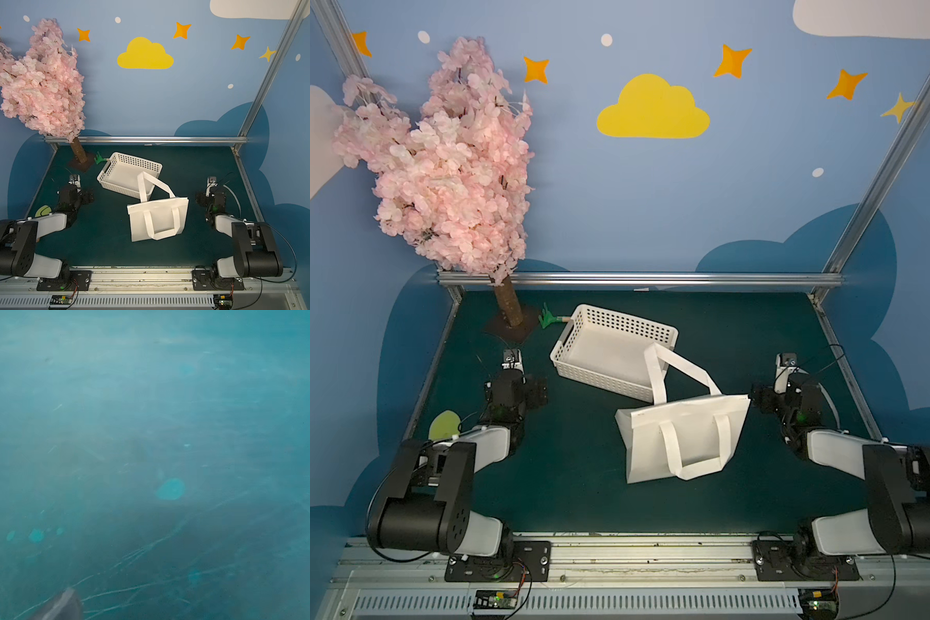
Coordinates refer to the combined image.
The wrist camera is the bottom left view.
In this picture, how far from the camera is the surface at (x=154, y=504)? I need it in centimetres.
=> 18.7
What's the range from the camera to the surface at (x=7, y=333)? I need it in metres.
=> 0.282
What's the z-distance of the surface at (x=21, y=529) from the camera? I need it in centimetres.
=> 18.5
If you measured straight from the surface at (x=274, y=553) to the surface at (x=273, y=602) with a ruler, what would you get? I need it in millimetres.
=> 28
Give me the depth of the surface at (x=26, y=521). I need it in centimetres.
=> 18.8
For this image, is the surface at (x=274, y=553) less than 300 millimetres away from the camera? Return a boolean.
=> true
